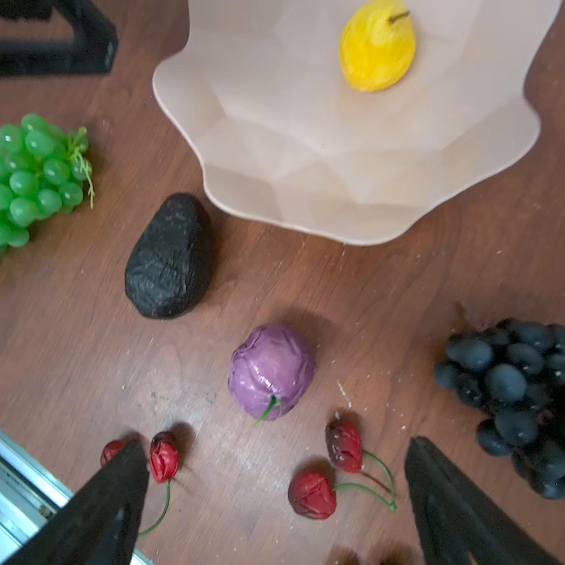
Operator: How far is the lemon displaced sideways from the gripper fingers?
Options: left by 2.9 in | right by 2.9 in
Robot: right by 2.9 in
Operator: If the gripper were to line up with the fruit bowl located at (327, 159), would it shift left or right?
Options: right | left
Robot: right
Operator: Would the gripper still be short of the lemon after advancing 10 in in the direction it points?
Options: Yes | No
Robot: No
Operator: find the forward offset of the fruit bowl from the fingertips along the gripper's axis
Options: 13.0 in | 8.1 in | 5.0 in
Robot: 8.1 in
